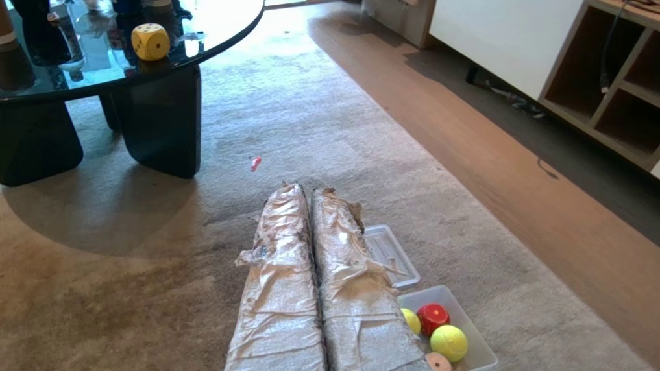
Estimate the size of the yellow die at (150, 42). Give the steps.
Physical size ≈ 6.2 cm
Endpoints: (150, 23), (150, 60)
Apparent size = 60 − 23 = 37 px
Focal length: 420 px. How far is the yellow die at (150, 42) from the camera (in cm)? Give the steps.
Depth = focal length × physical size ÷ apparent size = 420 × 6.2 ÷ 37 = 70.4 cm
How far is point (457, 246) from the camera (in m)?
1.02
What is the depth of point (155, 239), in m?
1.05
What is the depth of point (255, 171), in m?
1.24
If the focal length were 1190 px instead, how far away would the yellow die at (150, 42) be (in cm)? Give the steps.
Depth = focal length × physical size ÷ apparent size = 1190 × 6.2 ÷ 37 = 199.4 cm
